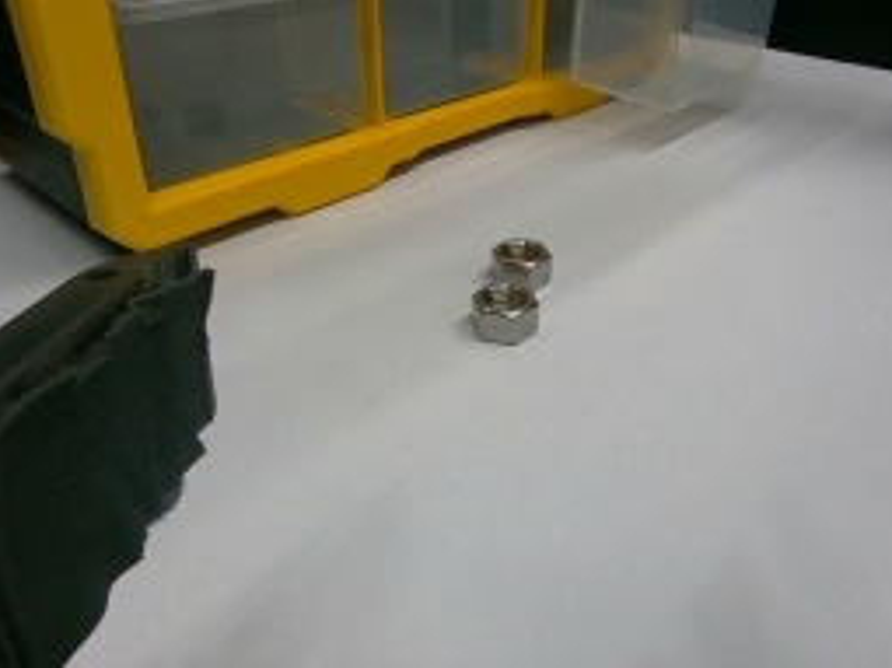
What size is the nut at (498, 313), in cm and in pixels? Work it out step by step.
True size ~ 2.1 cm
Edges: (473, 313), (536, 313)
Apparent size = 536 - 473 = 63 px
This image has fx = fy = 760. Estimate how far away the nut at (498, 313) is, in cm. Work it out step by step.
Depth = focal length * true size / apparent size = 760 * 2.1 / 63 = 25.3 cm
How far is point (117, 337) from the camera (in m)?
0.07
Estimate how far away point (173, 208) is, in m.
0.29
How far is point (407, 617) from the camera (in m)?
0.17
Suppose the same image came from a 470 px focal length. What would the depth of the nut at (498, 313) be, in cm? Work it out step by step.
Depth = focal length * true size / apparent size = 470 * 2.1 / 63 = 15.7 cm
